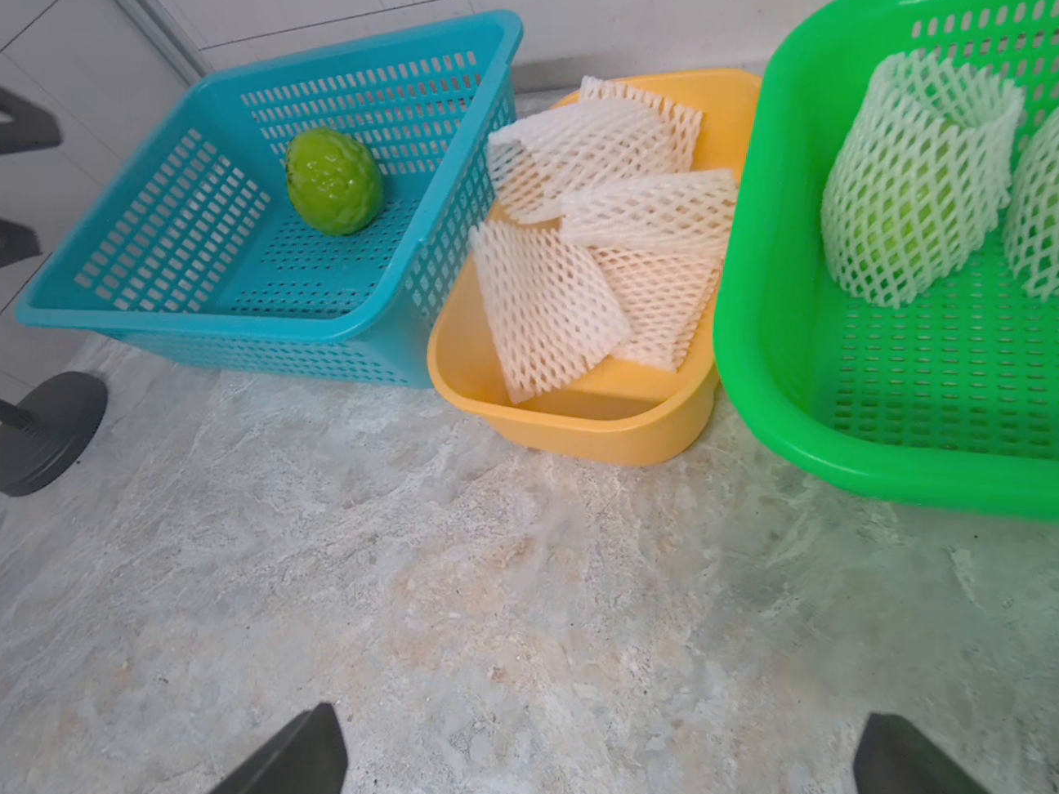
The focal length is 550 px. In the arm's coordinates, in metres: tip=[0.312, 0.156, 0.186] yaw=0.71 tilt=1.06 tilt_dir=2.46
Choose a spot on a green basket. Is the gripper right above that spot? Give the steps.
Green basket: pixel (1026, 482)
Where the gripper would land: (721, 777)
Error right in the picture ≈ 0.109 m
Error up in the picture ≈ 0.065 m
Picture right, in the arm's axes = (cos(yaw), sin(yaw)) = (cos(0.71), sin(0.71)) = (0.758, 0.652)
Picture up, in the arm's axes = (-sin(yaw), cos(yaw)) = (-0.652, 0.758)
Move = error right × picture right + error up × picture up = 0.109 × (0.758, 0.652) + 0.065 × (-0.652, 0.758) = (0.040, 0.120) m
New position = tip + move = (0.312, 0.156) + (0.040, 0.120) = (0.352, 0.276) m
Distance to move = √(0.040² + 0.120²) = 0.126 m
Lined up (within 0.02 m)? 0.126 ≥ 0.02, so no
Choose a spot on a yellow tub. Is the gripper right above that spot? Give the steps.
Yellow tub: pixel (601, 429)
Where the gripper would land: (721, 777)
Error right in the picture ≈ -0.032 m
Error up in the picture ≈ 0.125 m
Picture right, in the arm's axes = (cos(yaw), sin(yaw)) = (cos(0.71), sin(0.71)) = (0.758, 0.652)
Picture up, in the arm's axes = (-sin(yaw), cos(yaw)) = (-0.652, 0.758)
Move = error right × picture right + error up × picture up = -0.032 × (0.758, 0.652) + 0.125 × (-0.652, 0.758) = (-0.106, 0.074) m
New position = tip + move = (0.312, 0.156) + (-0.106, 0.074) = (0.206, 0.230) m
Distance to move = √((-0.106)² + 0.074²) = 0.129 m
Lined up (within 0.02 m)? 0.129 ≥ 0.02, so no
